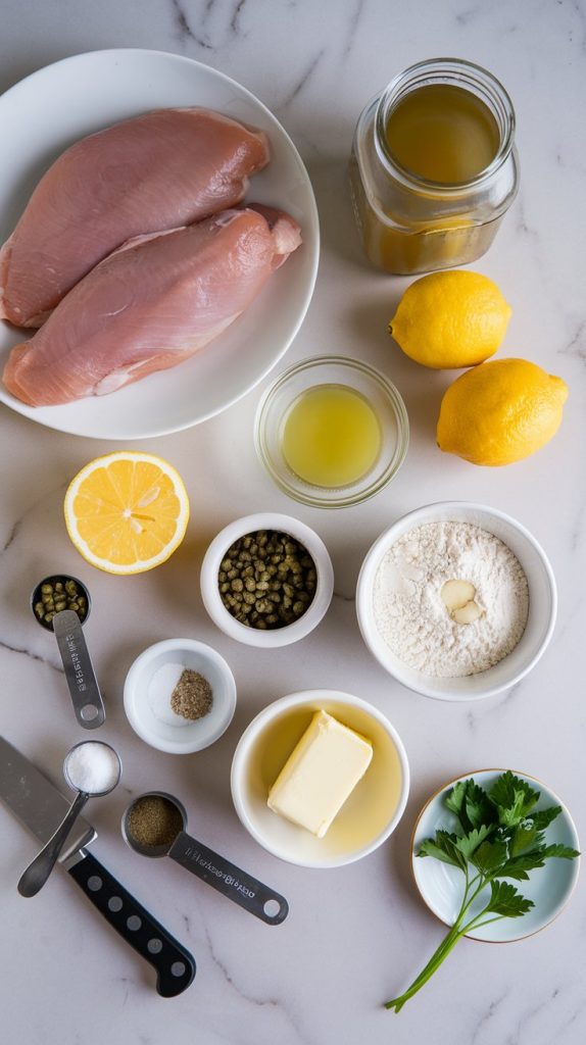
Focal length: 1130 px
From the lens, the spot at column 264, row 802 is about 0.716 m away.
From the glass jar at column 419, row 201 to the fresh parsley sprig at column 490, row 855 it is 0.394 m.
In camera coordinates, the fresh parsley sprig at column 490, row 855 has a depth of 0.700 m.
